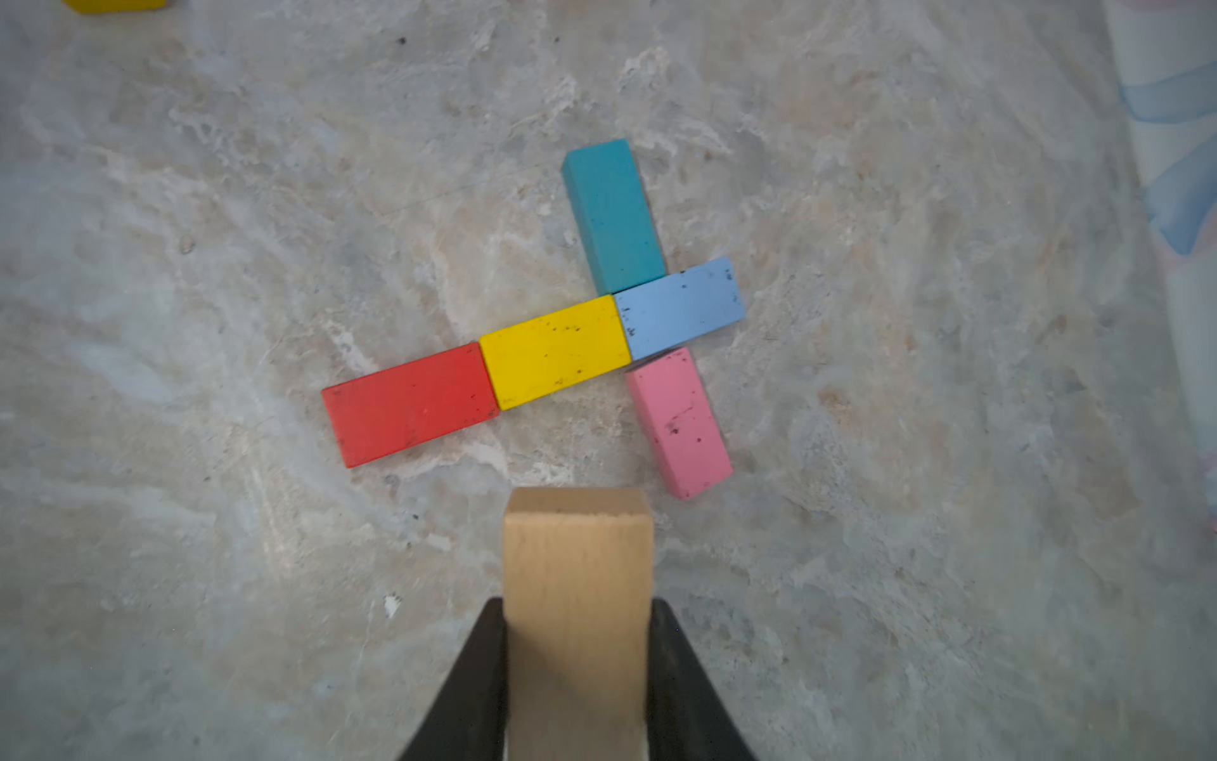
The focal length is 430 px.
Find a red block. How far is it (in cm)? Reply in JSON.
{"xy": [411, 402], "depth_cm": 16.6}
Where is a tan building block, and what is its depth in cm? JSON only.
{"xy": [578, 580], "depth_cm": 8.2}
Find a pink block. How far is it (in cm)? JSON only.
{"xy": [679, 422], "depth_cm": 19.3}
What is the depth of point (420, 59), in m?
0.18
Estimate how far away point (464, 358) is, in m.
0.17
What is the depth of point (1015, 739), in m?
0.26
